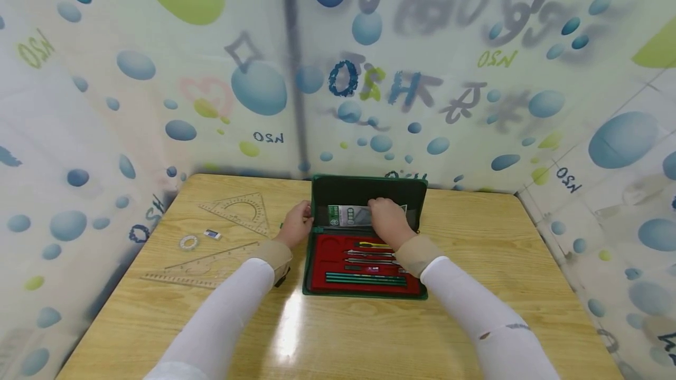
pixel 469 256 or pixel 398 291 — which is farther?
pixel 469 256

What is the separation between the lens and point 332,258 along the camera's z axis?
1.899ft

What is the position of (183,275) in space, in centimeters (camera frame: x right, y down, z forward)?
(-34.2, 20.5, 53.6)

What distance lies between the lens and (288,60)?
488mm

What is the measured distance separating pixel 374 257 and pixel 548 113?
0.523 metres

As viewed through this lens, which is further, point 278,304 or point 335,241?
point 335,241

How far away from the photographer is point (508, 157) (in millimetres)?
629

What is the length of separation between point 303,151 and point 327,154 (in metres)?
0.068

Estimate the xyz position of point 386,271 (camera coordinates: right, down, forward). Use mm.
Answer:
(97, 204, 563)

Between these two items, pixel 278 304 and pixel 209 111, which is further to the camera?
pixel 209 111

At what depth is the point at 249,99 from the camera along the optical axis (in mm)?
567

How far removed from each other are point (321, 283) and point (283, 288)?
0.081 meters

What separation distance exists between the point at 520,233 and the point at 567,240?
9.6 cm

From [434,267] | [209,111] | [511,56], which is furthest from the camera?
[209,111]

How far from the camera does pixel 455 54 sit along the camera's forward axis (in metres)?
0.482

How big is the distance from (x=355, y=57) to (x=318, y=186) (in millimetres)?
311

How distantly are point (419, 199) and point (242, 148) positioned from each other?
49.8cm

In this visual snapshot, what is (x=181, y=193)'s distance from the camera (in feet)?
2.280

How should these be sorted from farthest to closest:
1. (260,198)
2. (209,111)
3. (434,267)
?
(260,198) → (209,111) → (434,267)

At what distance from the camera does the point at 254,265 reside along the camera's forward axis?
1.412 feet

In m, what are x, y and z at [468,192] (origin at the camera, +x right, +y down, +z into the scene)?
(0.386, 0.011, 0.772)

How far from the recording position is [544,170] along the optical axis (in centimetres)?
68.8

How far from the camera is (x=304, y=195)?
729 millimetres
